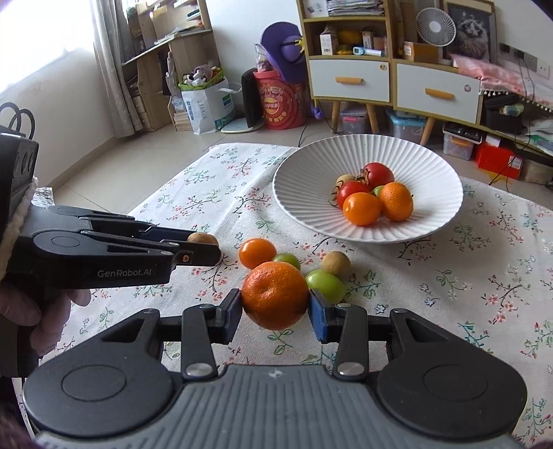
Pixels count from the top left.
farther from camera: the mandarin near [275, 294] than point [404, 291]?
No
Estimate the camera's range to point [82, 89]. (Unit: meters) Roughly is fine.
1.43m
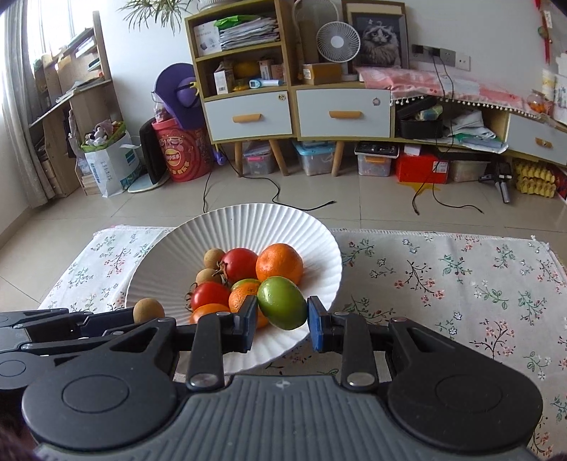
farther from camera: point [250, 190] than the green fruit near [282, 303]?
Yes
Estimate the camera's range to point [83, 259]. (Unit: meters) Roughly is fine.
0.35m
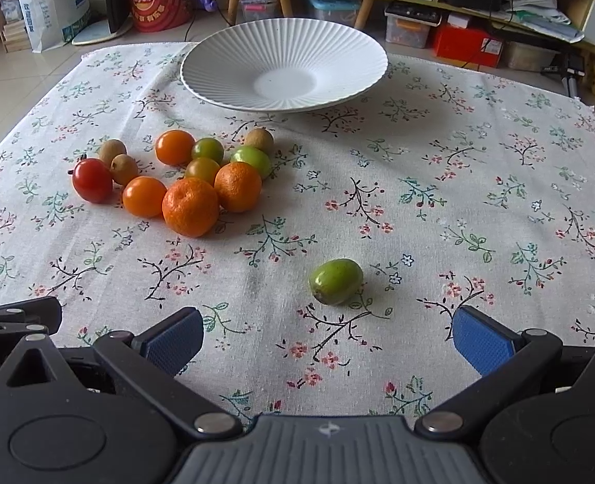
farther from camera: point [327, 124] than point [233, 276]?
Yes
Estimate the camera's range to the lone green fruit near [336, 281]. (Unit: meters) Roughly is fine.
0.23m
